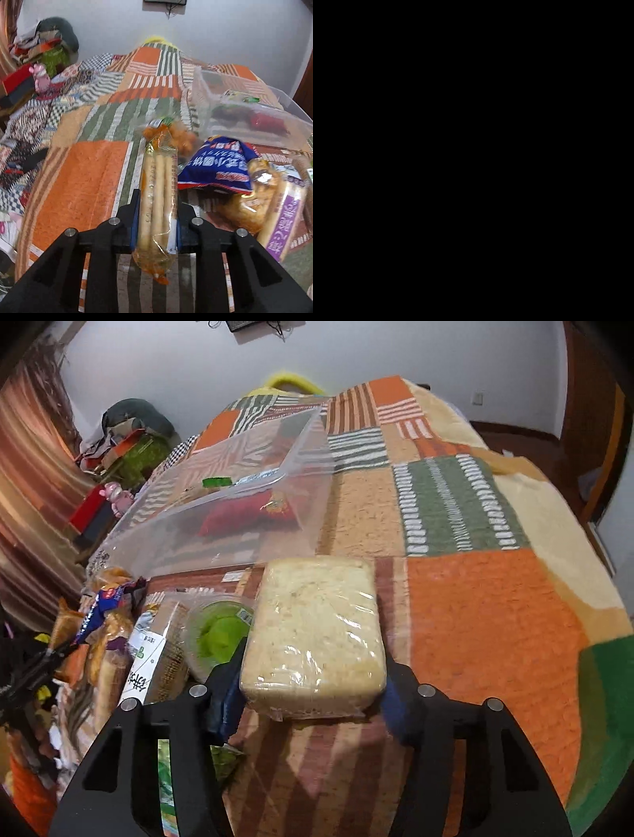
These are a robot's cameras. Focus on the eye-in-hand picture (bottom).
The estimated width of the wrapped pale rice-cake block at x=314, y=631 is 5.4 cm.
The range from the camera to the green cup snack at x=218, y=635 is 12.0 cm.
